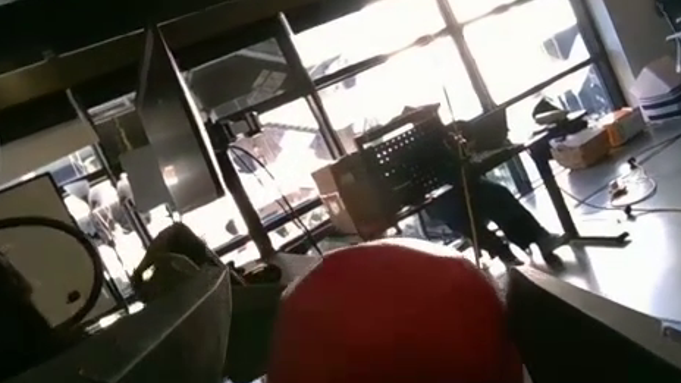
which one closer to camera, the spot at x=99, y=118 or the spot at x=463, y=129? The spot at x=463, y=129.
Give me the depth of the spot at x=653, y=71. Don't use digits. Four hundred thirty-nine centimetres.
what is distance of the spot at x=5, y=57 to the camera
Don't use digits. Two hundred ninety centimetres.
